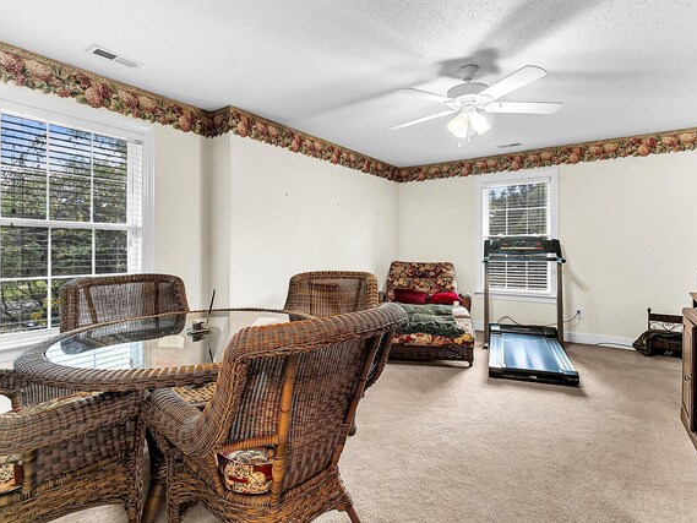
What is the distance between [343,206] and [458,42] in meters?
2.86

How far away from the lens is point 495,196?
532 cm

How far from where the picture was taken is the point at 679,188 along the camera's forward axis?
13.3 feet

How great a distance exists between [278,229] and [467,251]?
293cm

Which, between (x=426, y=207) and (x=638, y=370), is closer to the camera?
(x=638, y=370)

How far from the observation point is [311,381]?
1.09 metres

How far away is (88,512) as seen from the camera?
176cm

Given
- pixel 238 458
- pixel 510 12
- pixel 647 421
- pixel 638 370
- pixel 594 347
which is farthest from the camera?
pixel 594 347

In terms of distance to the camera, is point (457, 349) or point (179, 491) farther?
point (457, 349)

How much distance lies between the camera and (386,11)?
81.3 inches

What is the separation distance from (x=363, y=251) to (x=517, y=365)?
102 inches

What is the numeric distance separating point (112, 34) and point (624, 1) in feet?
9.69

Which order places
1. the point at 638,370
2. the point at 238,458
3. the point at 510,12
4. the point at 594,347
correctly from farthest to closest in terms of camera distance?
1. the point at 594,347
2. the point at 638,370
3. the point at 510,12
4. the point at 238,458

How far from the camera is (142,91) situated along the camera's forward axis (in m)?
3.18

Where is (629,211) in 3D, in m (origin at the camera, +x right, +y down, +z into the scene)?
(3.36, -0.60, 4.34)

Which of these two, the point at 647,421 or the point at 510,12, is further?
the point at 647,421

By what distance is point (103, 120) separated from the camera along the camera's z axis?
2.97 metres

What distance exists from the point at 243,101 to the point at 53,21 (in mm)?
1379

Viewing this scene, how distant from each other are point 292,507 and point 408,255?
5.14 m

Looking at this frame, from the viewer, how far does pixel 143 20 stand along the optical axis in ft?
7.23

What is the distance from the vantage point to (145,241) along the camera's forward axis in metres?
3.24

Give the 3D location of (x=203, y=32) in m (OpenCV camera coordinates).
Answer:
(-0.89, -1.41, 2.32)

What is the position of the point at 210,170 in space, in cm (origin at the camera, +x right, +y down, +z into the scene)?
(-135, -88, 367)
